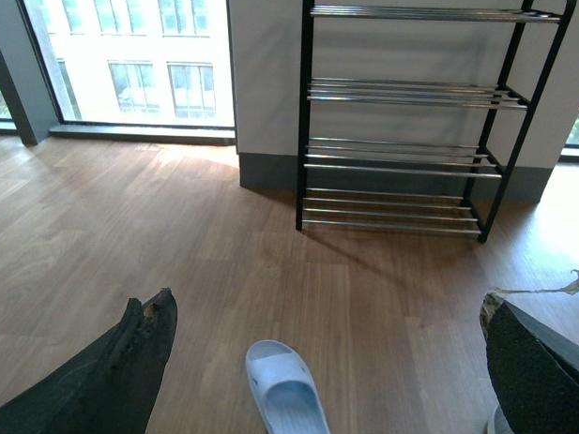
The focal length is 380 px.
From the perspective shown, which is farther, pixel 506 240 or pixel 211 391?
pixel 506 240

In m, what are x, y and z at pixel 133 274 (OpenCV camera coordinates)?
(-0.358, 0.132, 0.858)

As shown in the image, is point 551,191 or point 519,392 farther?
point 551,191

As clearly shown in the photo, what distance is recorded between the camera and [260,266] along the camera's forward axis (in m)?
0.87

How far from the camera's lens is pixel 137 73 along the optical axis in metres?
1.62

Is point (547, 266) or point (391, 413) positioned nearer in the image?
point (391, 413)

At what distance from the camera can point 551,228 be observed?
3.244ft

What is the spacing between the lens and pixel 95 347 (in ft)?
0.24

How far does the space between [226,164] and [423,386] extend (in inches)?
39.47

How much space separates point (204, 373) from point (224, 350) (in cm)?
5.5

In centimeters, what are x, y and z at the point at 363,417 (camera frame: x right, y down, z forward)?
(11.7, 31.6, 57.9)

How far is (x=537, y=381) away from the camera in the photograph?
77 millimetres

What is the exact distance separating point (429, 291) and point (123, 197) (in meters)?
0.94

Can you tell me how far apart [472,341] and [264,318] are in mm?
399

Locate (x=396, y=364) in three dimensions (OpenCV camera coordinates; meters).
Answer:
(0.190, 0.262, 0.657)

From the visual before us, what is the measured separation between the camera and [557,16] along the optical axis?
66.1 centimetres

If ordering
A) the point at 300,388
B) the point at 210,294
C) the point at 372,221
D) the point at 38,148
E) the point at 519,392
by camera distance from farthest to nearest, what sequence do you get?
the point at 38,148, the point at 372,221, the point at 210,294, the point at 300,388, the point at 519,392

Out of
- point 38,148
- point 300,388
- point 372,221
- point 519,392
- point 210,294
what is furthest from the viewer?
point 38,148

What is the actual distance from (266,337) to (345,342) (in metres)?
0.15

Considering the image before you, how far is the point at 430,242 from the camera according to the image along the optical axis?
3.097ft

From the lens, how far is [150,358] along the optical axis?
8.4cm

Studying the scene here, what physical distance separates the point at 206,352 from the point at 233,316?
0.302ft

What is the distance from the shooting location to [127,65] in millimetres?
1601
